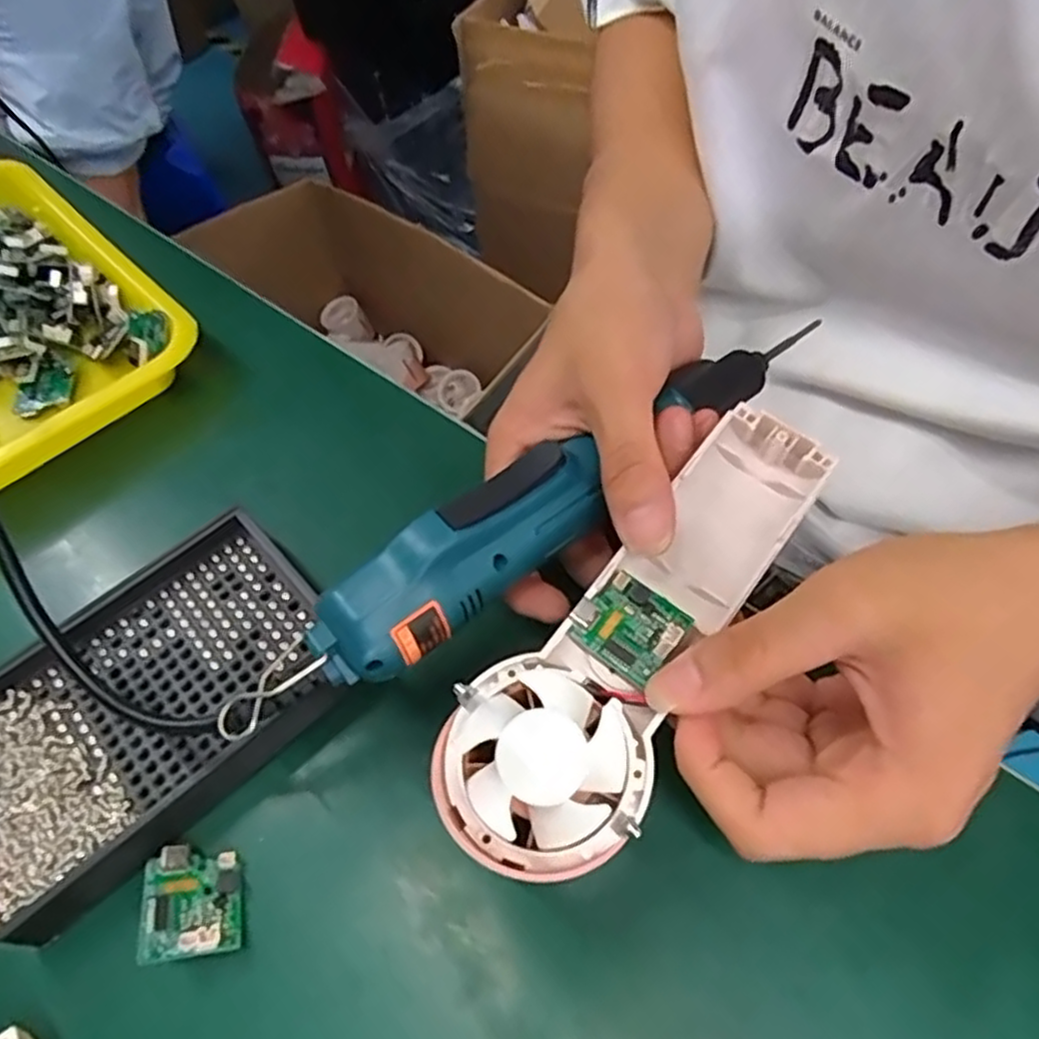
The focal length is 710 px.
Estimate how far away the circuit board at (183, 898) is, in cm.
22.7
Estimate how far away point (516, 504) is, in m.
0.24
